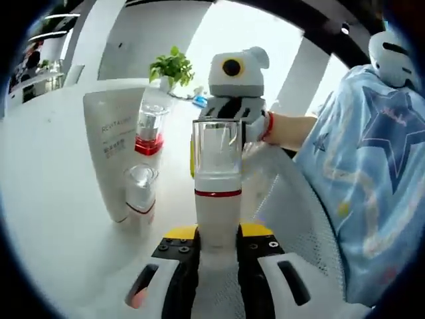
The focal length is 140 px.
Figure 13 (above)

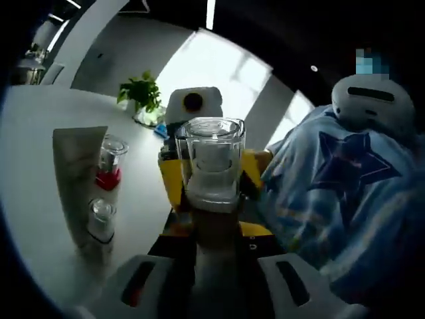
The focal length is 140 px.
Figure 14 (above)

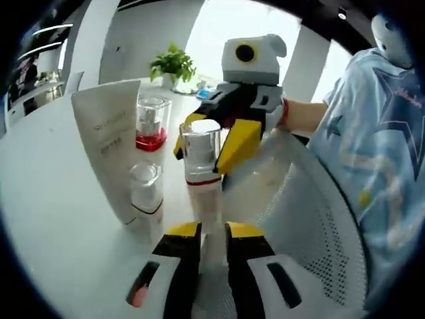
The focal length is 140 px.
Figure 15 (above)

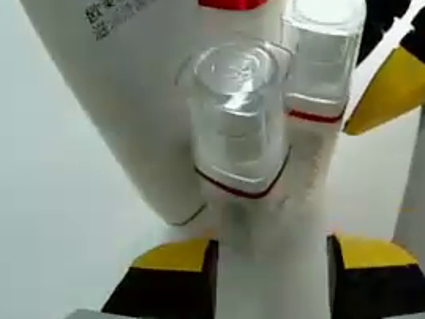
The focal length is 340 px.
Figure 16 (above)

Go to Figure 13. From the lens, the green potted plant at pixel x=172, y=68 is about 876 millimeters away.
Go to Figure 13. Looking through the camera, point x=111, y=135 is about 86 millimeters away.
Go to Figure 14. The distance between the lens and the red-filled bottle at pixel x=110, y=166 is 122 millimeters.
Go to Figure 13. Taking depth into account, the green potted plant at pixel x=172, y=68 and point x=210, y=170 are 1100 millimeters apart.
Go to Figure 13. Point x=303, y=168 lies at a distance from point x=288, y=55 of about 2616 millimeters.
